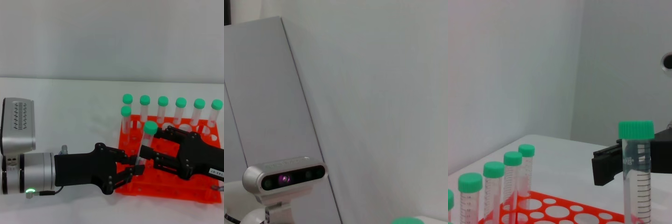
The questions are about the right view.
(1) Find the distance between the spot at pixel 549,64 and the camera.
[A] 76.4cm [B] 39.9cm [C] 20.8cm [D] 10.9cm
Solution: [A] 76.4cm
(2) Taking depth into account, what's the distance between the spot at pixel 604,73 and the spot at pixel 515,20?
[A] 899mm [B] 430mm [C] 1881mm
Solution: [B] 430mm
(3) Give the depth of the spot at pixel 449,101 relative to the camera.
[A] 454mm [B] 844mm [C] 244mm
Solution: [A] 454mm
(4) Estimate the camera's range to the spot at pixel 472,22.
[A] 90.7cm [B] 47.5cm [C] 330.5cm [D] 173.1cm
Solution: [B] 47.5cm
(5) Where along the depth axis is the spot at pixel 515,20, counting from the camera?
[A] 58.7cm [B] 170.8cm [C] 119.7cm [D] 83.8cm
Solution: [A] 58.7cm
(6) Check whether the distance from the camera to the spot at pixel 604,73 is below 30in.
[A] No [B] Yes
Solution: [A] No
